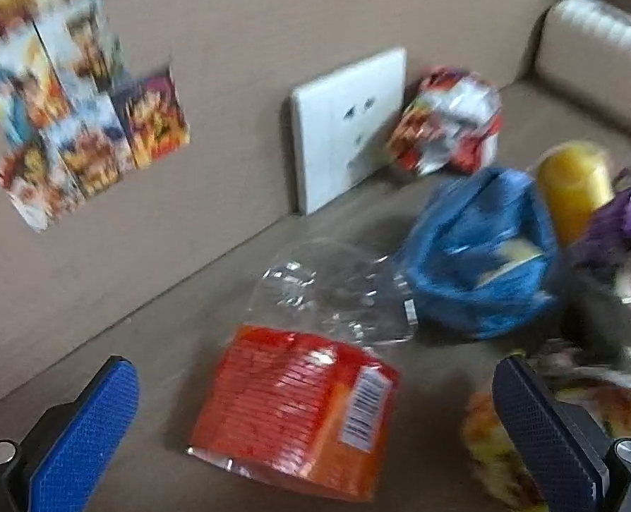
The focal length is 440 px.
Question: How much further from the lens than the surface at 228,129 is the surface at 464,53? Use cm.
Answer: 9.3

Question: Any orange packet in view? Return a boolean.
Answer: true

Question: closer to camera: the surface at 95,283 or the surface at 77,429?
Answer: surface at 77,429

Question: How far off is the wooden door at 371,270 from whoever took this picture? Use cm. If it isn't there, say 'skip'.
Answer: skip

